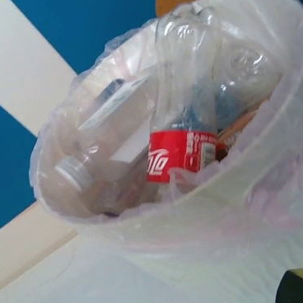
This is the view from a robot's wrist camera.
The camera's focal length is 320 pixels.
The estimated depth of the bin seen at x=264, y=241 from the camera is 9.0 in.
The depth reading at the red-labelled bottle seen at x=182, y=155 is 10.7 in.
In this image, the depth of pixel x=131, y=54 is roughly 15.2 in.
